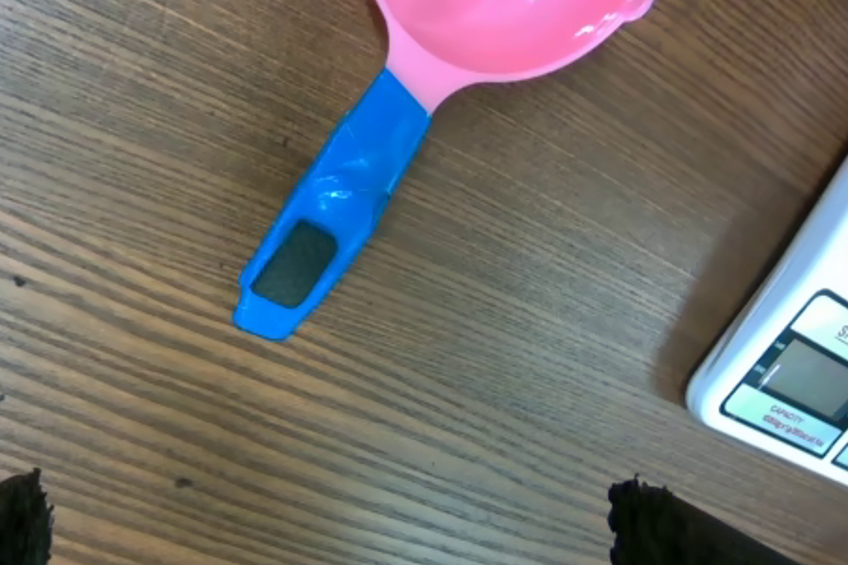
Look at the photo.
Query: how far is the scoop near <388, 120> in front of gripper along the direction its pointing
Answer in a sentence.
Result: The scoop near <388, 120> lies ahead of the gripper tips, along the gripper axis, by 8.2 centimetres.
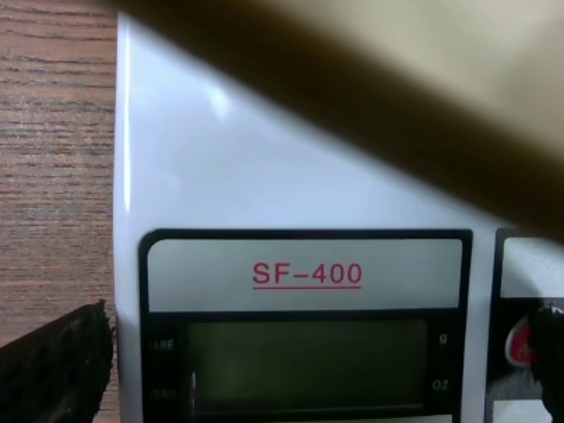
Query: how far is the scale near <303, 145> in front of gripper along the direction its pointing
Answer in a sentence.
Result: The scale near <303, 145> lies ahead of the gripper tips, along the gripper axis, by 1.5 centimetres.
